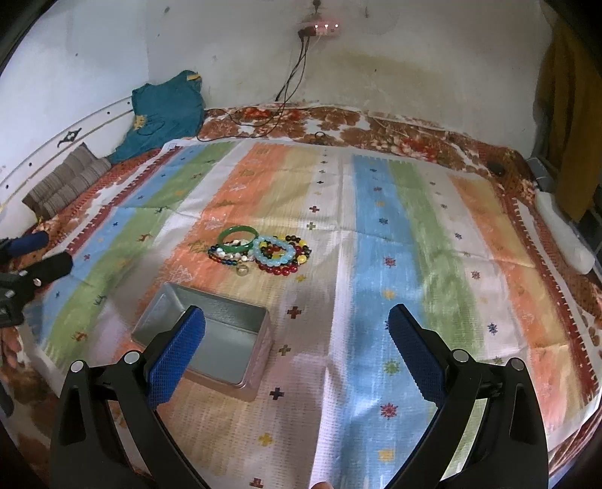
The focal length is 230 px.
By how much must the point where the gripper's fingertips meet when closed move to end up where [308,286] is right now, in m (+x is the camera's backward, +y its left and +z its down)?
(-0.203, -0.011, 0.022)

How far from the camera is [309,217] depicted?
441 mm

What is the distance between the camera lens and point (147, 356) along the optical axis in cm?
6.5

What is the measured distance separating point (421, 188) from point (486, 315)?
0.39 m

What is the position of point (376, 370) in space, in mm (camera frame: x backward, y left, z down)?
(-242, -93, 152)

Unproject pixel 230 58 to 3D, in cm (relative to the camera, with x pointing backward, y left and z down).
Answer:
(-79.2, 33.5, -89.2)

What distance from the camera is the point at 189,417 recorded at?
183 millimetres

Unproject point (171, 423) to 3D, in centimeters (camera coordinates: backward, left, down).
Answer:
(-17.2, 14.5, 20.0)

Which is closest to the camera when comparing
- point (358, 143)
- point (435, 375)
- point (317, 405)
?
point (435, 375)

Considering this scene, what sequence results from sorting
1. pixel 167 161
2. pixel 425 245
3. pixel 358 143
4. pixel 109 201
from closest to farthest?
pixel 425 245 < pixel 109 201 < pixel 167 161 < pixel 358 143

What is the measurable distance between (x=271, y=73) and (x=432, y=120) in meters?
0.76

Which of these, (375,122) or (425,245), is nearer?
(425,245)

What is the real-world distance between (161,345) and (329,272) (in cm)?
29.4

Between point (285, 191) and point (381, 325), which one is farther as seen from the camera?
point (285, 191)

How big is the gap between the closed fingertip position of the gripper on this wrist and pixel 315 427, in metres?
0.16

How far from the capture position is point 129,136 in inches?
28.58

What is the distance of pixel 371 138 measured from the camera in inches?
30.26

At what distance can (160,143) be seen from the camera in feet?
2.47

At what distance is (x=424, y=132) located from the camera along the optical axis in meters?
0.77

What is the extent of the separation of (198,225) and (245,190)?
148mm

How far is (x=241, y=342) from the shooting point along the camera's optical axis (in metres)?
0.26

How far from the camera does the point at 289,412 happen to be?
19.8 centimetres

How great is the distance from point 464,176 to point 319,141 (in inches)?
21.29

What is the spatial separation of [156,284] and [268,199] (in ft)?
0.94

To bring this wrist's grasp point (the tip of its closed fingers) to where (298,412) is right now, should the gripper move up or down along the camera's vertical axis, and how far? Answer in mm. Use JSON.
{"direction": "down", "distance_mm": 138}

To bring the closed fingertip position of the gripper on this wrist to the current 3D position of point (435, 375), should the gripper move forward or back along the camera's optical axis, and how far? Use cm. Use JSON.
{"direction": "back", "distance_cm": 6.7}

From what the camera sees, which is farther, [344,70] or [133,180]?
[344,70]
